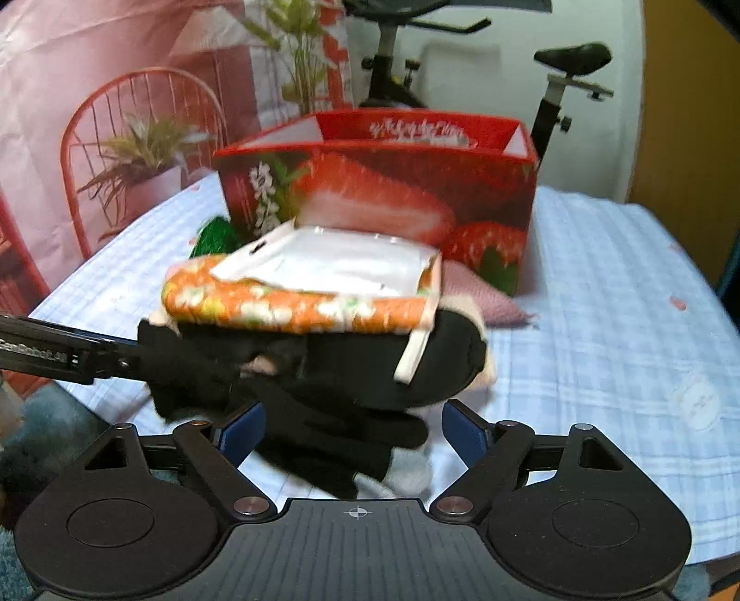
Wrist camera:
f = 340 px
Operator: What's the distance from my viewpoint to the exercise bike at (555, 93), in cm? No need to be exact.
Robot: The depth is 70cm.
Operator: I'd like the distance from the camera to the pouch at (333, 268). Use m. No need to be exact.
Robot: The camera is 0.25m from the pouch at (333, 268).
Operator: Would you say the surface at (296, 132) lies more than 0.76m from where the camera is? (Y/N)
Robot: N
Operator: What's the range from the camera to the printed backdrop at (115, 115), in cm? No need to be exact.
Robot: Maybe 48cm.
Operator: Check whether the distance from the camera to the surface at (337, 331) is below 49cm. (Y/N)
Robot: Y
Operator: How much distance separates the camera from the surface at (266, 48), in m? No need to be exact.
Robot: It's 0.67m away.
